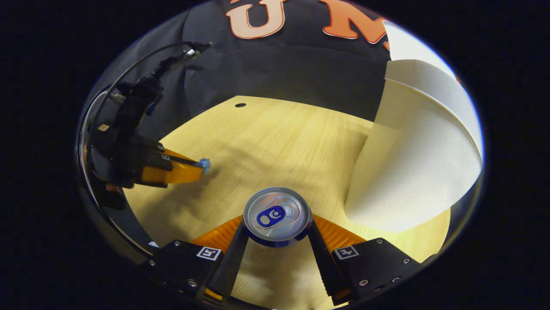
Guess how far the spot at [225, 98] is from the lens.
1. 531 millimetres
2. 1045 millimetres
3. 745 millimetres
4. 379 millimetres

1

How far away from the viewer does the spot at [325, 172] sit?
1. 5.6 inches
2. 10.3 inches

2

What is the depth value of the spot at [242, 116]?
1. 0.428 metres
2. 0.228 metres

1

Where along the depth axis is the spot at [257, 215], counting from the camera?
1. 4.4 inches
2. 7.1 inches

1

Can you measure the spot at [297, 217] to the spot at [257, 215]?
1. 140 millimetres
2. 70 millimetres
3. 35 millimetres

3

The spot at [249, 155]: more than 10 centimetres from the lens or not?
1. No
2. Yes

2

